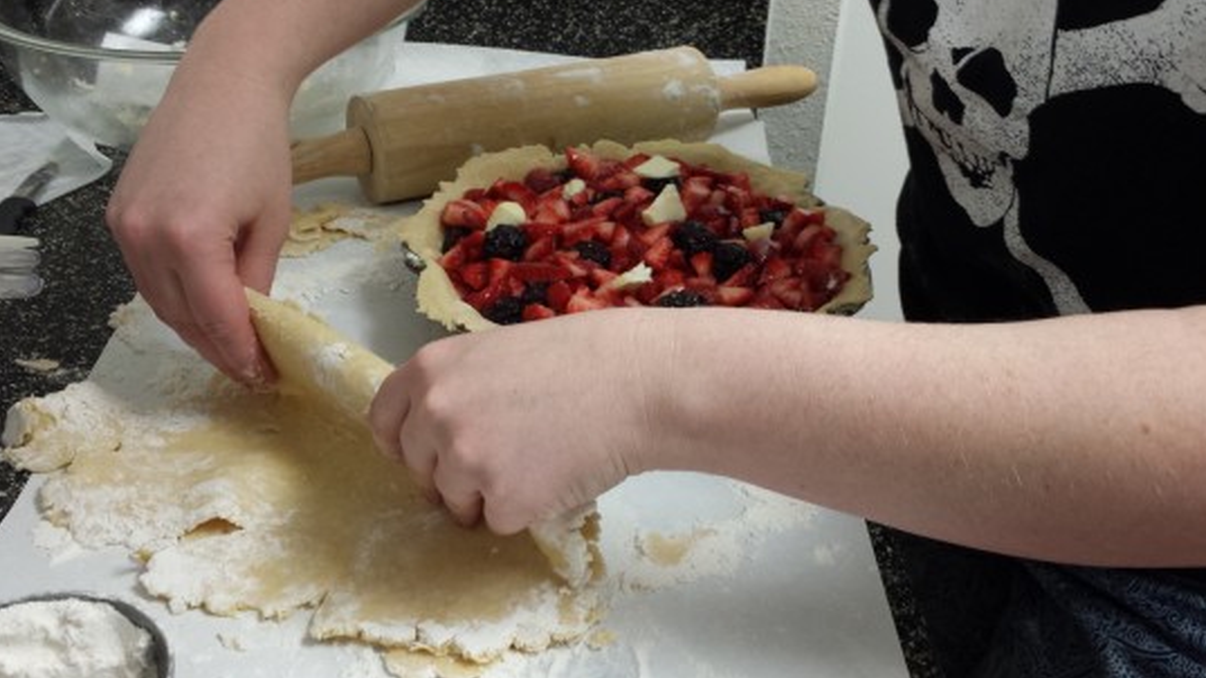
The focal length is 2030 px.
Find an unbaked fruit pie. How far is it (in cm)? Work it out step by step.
Position in the image: (629, 236)
Opposite edges: (400, 236), (868, 236)
Span in the image = 868 - 400 = 468 px
Physical span ≈ 25.7 cm
Depth = focal length × physical span / span in the image = 2030 × 25.7 / 468 = 111.5 cm
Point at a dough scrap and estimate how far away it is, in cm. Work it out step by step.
Position in the image: (293, 504)
Opposite edges: (23, 400), (594, 620)
Span in the image = √((594 - 23)² + (620 - 400)²) = 612 px
Physical span ≈ 28.6 cm
Depth = focal length × physical span / span in the image = 2030 × 28.6 / 612 = 94.9 cm
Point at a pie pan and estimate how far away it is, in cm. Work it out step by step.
Position in the image: (542, 158)
Opposite edges: (398, 230), (856, 216)
Span in the image = √((856 - 398)² + (230 - 216)²) = 458 px
Physical span ≈ 25.1 cm
Depth = focal length × physical span / span in the image = 2030 × 25.1 / 458 = 111.3 cm
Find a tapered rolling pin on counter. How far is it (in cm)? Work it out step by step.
Position in the image: (535, 115)
Opposite edges: (293, 156), (809, 70)
Span in the image = √((809 - 293)² + (156 - 70)²) = 523 px
Physical span ≈ 31.7 cm
Depth = focal length × physical span / span in the image = 2030 × 31.7 / 523 = 123.0 cm
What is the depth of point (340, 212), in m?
1.199
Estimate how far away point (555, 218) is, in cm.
113.4
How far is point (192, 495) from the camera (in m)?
0.956
